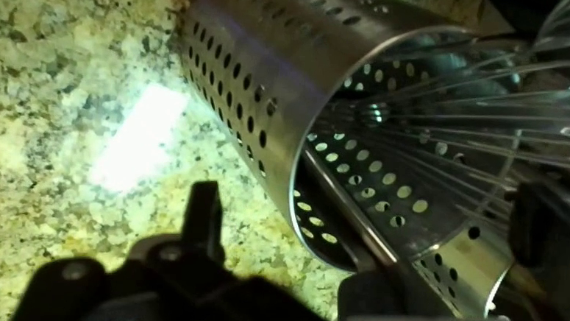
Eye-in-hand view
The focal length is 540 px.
Depth reading at point (41, 93)? Answer: 33.4 centimetres
Report the depth value at point (549, 290). Answer: 14.3 centimetres
From the camera's point of view, is point (282, 180) or point (187, 23) farther away? Answer: point (187, 23)
Find the distance between point (504, 225) and the camera. Answer: 32.0 centimetres
Which lies at a shorter distance from the camera: point (65, 216) or point (18, 101)? Answer: point (18, 101)
Please compute the straight-line distance between point (504, 225) and point (187, 23). Answer: 22.8 centimetres
How far is point (65, 216) to point (549, 290)? Answer: 32.8 centimetres
